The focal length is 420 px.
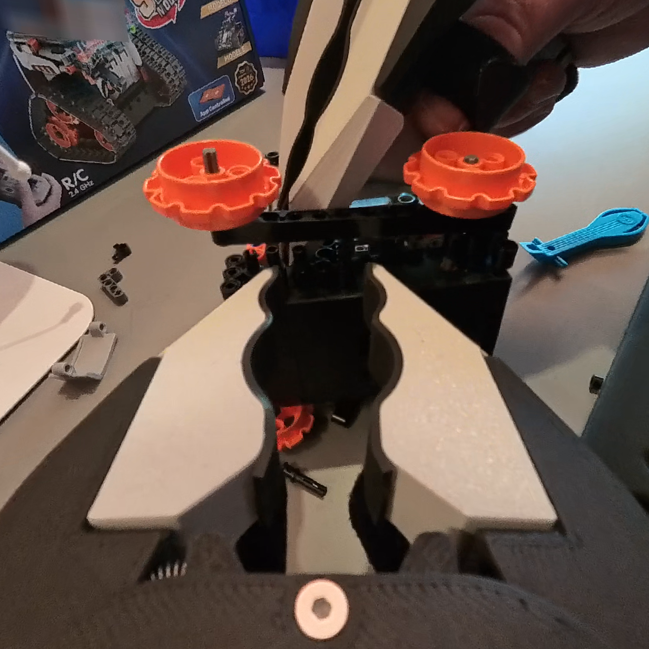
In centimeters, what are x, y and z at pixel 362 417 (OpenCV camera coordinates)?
(2.0, 4.9, 22.6)

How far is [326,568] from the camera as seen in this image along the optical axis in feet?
0.608

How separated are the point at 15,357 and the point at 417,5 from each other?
299mm

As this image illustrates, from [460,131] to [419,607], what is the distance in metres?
0.136

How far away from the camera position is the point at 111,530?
0.062 metres

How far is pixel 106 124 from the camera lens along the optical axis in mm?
369

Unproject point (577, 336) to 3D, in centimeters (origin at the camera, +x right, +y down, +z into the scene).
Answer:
(14.1, 0.6, 23.7)

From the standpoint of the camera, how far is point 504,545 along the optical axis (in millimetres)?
60

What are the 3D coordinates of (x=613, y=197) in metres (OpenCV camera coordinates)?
(0.206, -0.091, 0.299)

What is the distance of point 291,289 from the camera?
0.152 m

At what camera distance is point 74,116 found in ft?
1.143

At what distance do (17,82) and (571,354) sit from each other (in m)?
0.421

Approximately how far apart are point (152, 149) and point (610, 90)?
0.432 m

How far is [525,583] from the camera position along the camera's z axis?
56mm

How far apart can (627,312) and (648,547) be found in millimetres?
226

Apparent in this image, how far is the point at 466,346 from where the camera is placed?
0.097 m

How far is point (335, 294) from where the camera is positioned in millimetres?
152

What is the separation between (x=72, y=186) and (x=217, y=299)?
0.200 m
